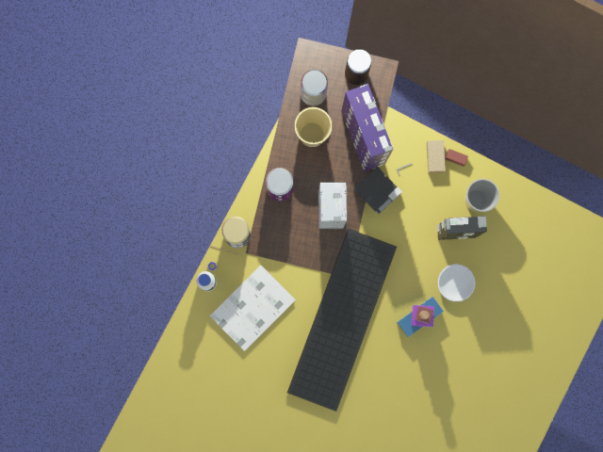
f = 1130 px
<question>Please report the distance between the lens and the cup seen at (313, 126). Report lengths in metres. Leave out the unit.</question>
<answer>2.84</answer>
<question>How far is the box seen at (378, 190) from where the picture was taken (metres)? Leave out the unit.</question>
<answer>2.80</answer>
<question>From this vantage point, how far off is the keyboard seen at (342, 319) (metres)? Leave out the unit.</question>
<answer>2.78</answer>
